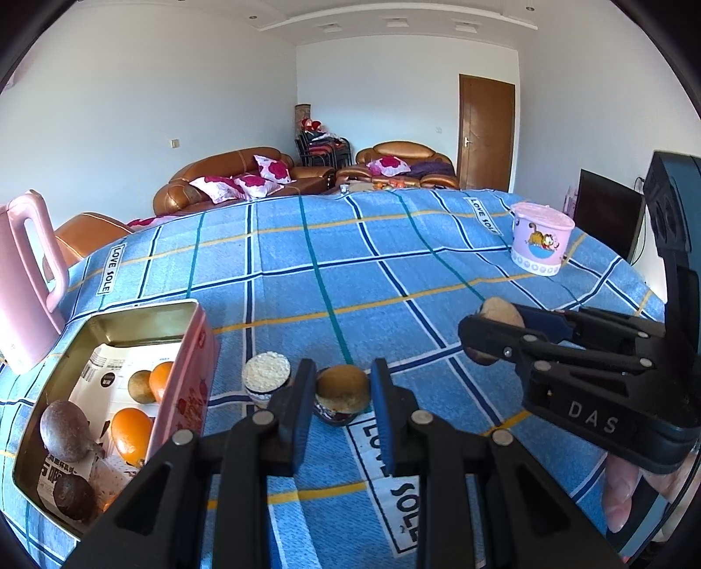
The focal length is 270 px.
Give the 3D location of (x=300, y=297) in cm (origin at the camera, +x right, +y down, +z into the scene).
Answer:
(-4.3, -0.2, 27.0)

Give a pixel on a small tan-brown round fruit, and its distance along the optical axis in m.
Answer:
[343, 388], 0.118 m

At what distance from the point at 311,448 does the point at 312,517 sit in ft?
0.148

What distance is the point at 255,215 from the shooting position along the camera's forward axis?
0.363 m

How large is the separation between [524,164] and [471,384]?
168.44 inches

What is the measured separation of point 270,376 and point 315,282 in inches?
5.83

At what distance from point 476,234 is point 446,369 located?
284mm

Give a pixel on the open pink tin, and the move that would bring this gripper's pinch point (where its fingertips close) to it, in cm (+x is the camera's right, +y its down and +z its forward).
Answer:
[182,390], offset (-9.8, 2.1, 0.6)

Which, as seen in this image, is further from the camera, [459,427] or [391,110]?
[391,110]

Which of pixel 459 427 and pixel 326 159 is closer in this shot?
pixel 459 427

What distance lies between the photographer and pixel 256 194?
224.1cm

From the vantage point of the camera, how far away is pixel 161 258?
1.022ft

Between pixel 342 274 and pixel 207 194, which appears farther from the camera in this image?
pixel 207 194

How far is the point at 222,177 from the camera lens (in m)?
2.086

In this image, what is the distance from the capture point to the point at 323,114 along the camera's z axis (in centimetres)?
358.6

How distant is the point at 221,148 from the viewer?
99.01 inches

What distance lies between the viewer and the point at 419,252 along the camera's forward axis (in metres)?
0.340

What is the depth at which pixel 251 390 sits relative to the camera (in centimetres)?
15.0

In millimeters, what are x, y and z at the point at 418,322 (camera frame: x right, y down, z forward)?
(68, 21, 237)

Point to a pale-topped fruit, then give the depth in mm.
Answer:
(267, 375), 159 mm
